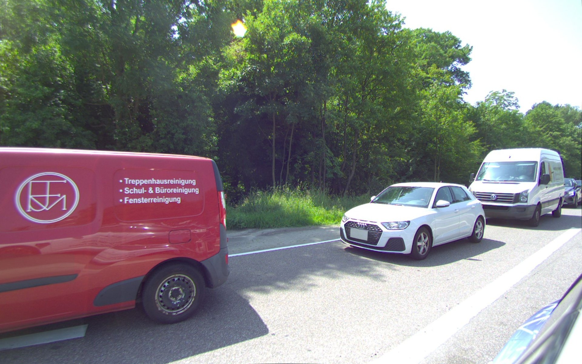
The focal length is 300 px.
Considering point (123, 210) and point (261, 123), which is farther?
point (261, 123)

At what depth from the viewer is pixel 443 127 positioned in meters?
30.3

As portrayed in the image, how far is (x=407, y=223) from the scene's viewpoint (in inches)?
218

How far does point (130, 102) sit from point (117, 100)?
1.41 m

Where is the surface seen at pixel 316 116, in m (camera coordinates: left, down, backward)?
(-1.51, -3.11, -15.55)

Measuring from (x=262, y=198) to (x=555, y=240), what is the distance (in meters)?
8.40

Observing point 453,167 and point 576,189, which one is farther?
point 453,167

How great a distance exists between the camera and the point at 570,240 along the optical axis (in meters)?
7.22

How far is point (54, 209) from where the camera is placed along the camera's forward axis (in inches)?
106

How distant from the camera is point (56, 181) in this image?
2740 millimetres

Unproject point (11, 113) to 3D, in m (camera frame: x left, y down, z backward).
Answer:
(7.94, -1.80, -8.67)

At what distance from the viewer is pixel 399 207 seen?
5.95 metres

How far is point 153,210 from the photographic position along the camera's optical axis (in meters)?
3.08

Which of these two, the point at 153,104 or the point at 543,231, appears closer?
the point at 543,231

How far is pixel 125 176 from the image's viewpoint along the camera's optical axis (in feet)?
9.89

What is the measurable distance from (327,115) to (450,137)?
22777 mm

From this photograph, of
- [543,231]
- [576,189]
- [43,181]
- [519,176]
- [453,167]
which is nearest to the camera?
[43,181]

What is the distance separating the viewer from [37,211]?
264 cm

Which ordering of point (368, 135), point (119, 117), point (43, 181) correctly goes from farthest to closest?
point (368, 135), point (119, 117), point (43, 181)

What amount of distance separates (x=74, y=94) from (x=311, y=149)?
10929mm

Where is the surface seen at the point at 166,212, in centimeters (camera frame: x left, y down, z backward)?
(125, 34, -314)

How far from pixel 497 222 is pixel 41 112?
1476 cm

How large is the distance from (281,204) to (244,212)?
1354mm
